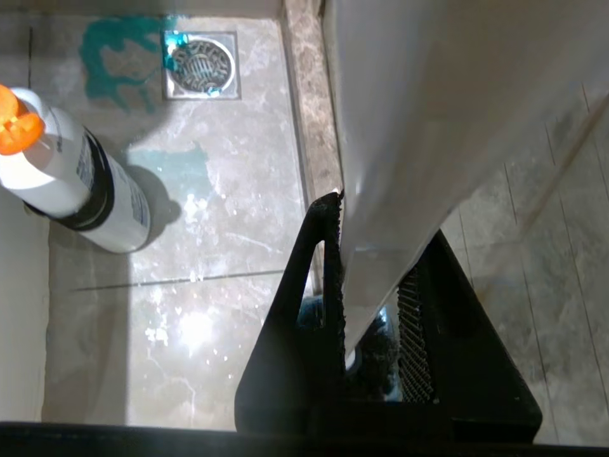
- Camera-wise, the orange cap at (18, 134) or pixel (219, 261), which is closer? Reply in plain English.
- In the comparison between the orange cap at (18, 134) and pixel (219, 261), the closer to the camera is the orange cap at (18, 134).
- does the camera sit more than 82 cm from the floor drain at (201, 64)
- no
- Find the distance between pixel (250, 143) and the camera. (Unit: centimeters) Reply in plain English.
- In camera coordinates, pixel (250, 143) has a depth of 55.0 cm.
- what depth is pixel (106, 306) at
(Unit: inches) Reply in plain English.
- Seen from the camera, pixel (106, 306) lies at a depth of 18.8 in.
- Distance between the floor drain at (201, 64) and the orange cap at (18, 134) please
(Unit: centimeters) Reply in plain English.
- From the floor drain at (201, 64) to the orange cap at (18, 134) it is 37.0 cm.
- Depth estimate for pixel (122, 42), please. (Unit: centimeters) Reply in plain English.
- Along the camera's viewing axis, pixel (122, 42) is 55.1 cm out.
